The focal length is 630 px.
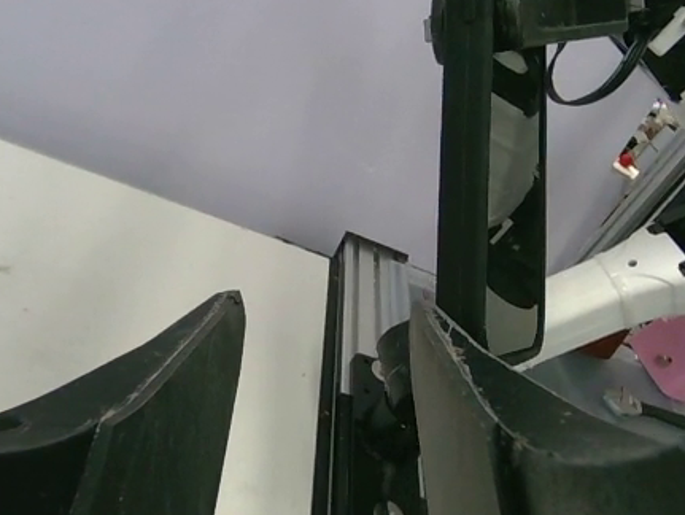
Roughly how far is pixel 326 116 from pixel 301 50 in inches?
3.33

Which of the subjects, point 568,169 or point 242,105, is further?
point 568,169

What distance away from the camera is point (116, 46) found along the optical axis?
681 mm

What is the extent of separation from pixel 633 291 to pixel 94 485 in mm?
471

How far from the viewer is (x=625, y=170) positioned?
771mm

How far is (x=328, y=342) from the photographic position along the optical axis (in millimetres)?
678

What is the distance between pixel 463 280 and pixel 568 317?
1.211 ft

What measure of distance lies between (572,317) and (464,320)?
369mm

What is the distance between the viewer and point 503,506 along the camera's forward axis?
61 mm

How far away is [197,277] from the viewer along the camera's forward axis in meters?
0.664

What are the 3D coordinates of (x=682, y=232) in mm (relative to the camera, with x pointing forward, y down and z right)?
(472, -19, 259)

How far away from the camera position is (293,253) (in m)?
0.764

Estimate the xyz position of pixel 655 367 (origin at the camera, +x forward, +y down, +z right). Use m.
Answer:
(0.896, 0.159, 0.450)

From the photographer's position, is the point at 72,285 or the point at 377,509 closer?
the point at 377,509

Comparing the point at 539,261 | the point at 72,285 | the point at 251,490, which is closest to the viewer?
the point at 539,261

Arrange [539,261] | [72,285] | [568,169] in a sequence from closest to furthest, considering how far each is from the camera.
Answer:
[539,261]
[72,285]
[568,169]

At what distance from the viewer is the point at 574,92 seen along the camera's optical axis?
72.6cm

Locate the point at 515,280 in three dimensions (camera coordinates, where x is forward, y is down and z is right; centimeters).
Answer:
(18.0, 0.7, 5.0)

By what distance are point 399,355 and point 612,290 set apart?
0.577ft

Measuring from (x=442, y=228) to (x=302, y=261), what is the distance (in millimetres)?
619

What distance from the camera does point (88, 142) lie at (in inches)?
29.39

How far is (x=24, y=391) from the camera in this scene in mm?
492

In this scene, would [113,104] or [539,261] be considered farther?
[113,104]
